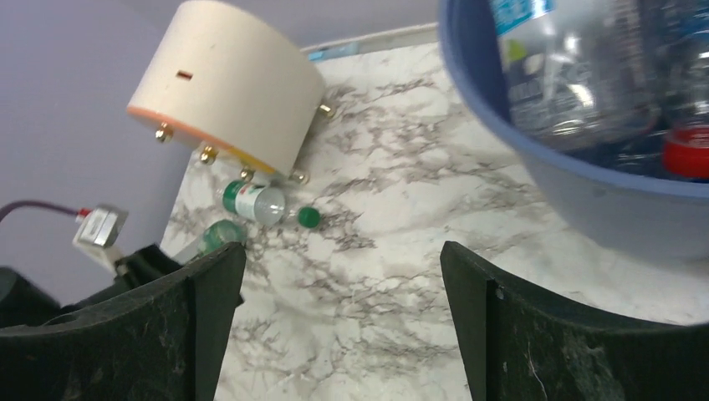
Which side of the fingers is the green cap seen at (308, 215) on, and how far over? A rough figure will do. 61 millimetres left
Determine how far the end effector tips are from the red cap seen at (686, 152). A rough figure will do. 183 millimetres
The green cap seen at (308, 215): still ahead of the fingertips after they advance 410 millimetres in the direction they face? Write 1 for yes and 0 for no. 0
